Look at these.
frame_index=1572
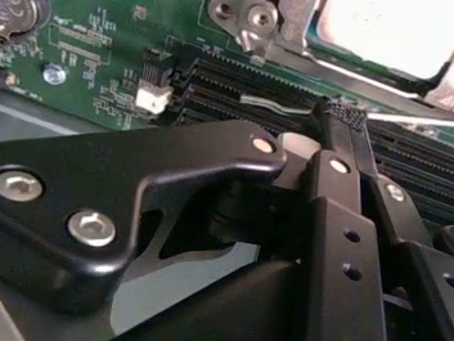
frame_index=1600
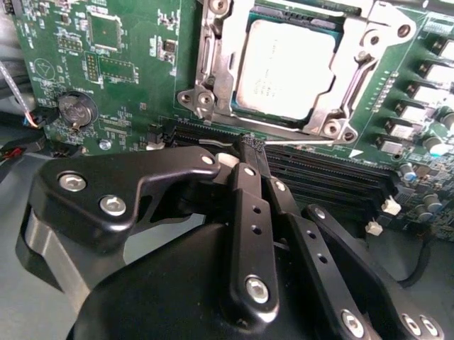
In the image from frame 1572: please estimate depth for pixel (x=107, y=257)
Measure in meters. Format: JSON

{"estimate_m": 0.072}

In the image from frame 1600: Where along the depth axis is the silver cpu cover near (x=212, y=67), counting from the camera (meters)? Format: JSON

{"estimate_m": 0.140}

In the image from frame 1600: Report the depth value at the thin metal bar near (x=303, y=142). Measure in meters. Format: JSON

{"estimate_m": 0.161}

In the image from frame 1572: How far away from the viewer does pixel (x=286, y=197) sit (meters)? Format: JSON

{"estimate_m": 0.109}

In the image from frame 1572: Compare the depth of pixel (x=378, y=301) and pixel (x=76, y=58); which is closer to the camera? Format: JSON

{"estimate": "pixel (x=378, y=301)"}

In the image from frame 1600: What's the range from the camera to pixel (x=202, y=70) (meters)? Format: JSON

{"estimate_m": 0.142}

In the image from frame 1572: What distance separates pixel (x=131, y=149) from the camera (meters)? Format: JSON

{"estimate_m": 0.093}

